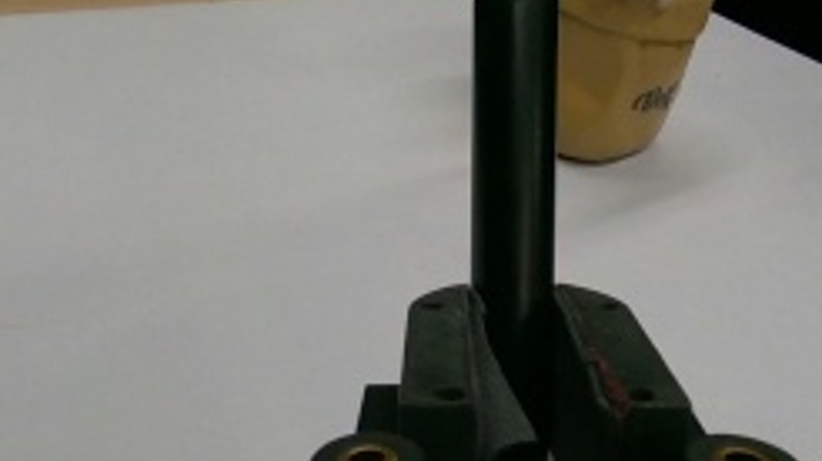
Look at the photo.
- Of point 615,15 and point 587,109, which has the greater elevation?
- It's point 615,15.
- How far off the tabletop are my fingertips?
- I'd estimate 3.0 inches.
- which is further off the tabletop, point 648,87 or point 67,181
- Point 648,87 is higher.
